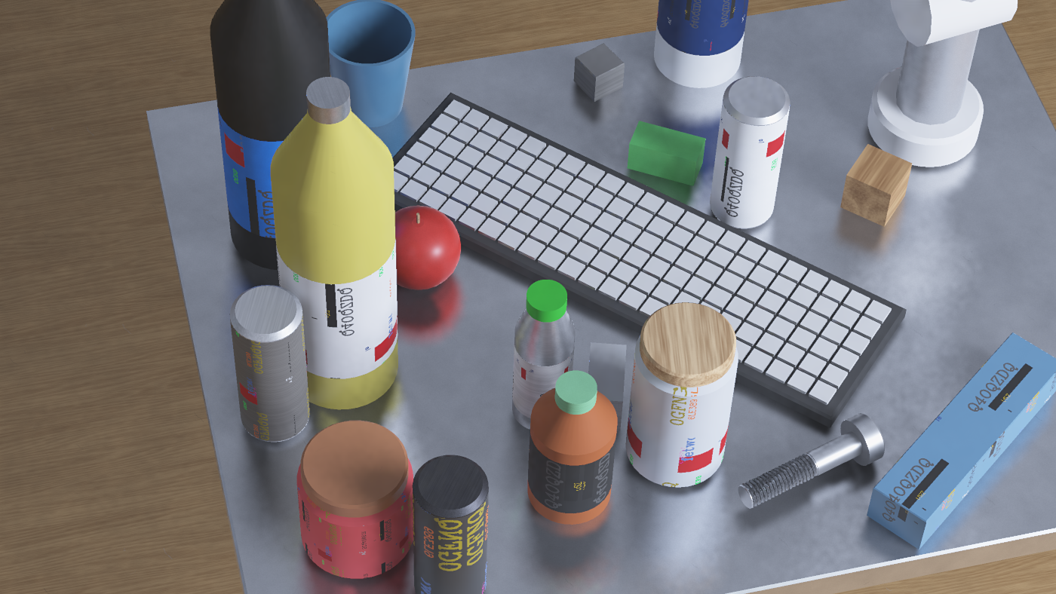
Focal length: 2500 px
Question: What's the depth of the bolt at x=818, y=460 in this frame? In feet, please.
Answer: 6.2

Question: From the camera, how far is the can at x=450, y=526? In feet, please.
Answer: 5.7

Question: I'd like the distance from the camera to the spot at x=803, y=60. In feet, please.
Answer: 7.2

Question: Find the depth of the block at x=666, y=153. In feet, please.
Answer: 6.8

Question: In three-dimensional space, how far apart are the block at x=666, y=153 and the bolt at x=818, y=460? In feet, please.
Answer: 1.1

Question: please estimate depth for the spot at x=969, y=139
In feet, please.
Answer: 6.9

